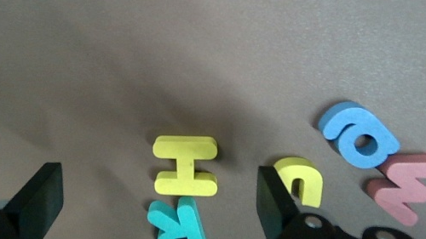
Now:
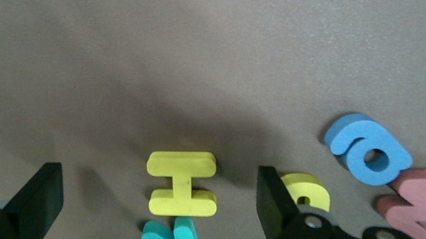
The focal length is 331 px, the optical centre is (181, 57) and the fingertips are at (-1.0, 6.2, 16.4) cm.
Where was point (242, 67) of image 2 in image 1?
[242, 58]
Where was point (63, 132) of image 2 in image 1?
[70, 116]
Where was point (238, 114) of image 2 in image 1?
[238, 101]
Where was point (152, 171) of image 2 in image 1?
[157, 153]
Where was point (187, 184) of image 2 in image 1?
[190, 165]
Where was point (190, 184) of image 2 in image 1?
[193, 165]
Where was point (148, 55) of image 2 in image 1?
[155, 46]
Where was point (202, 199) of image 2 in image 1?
[204, 180]
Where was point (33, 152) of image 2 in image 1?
[39, 135]
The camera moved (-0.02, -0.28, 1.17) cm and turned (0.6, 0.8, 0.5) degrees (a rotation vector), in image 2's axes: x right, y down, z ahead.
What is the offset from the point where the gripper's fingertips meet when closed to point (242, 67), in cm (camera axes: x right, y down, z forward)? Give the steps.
In image 1: (242, 58)
Lens distortion: small
Corrected for the turn = (242, 58) rotated by (-0.6, -0.8, -0.5) degrees = (237, 61)
Parallax in y = 61 - 67 = -6 px, too small to triangulate
Depth ≈ 14.4 cm
Right of the camera = (x - centre x) · depth / focal length = (242 - 181) · 14.4 / 331 = 2.7 cm
Down from the camera = (y - centre y) · depth / focal length = (67 - 57) · 14.4 / 331 = 0.4 cm
From the fingertips = (right, down, depth) - fingertips = (2.7, 0.4, 14.4) - (-1.0, 6.2, 16.4) = (3.7, -5.8, -2.0) cm
Between the fingers? no
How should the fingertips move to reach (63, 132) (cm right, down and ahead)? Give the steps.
In image 1: (70, 116)
Lens distortion: small
Corrected for the turn = (70, 116) rotated by (-0.6, -0.8, -0.5) degrees = (65, 121)
Parallax in y = 121 - 132 = -11 px
Pixels from centre = 121 - 57 = 64 px
Depth = (focal length · move down - pixels from centre · move ahead) / parallax = (331 · (-0.28) - 64 · 1.17) / (-11) = (-92.68 - 74.88) / (-11) = -167.56 / (-11) = 15.2 cm
Right of the camera = (x - centre x) · depth / focal length = (63 - 181) · 15.2 / 331 = -5.4 cm
Down from the camera = (y - centre y) · depth / focal length = (132 - 57) · 15.2 / 331 = 3.4 cm
From the fingertips = (right, down, depth) - fingertips = (-5.4, 3.4, 15.2) - (-1.0, 6.2, 16.4) = (-4.4, -2.8, -1.2) cm
Between the fingers? no
